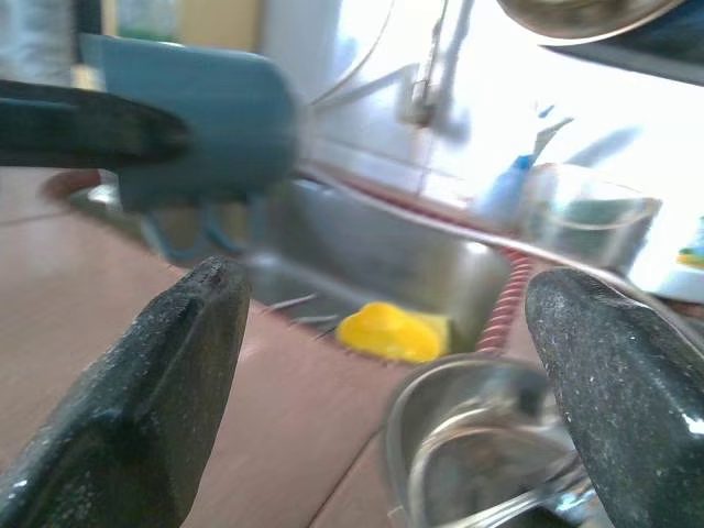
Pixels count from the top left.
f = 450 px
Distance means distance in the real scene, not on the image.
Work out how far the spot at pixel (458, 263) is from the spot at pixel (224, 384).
About 18.8 inches.
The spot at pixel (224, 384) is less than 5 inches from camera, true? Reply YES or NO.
YES.
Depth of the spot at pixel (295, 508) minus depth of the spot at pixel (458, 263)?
About -15.1 inches.
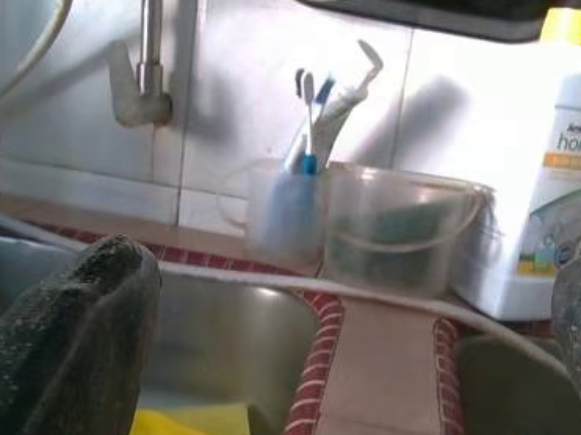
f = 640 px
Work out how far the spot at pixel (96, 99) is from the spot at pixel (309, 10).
About 8.5 inches.
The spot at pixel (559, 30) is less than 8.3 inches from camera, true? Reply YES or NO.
NO.
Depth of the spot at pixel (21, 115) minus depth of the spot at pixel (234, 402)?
About 3.1 inches.
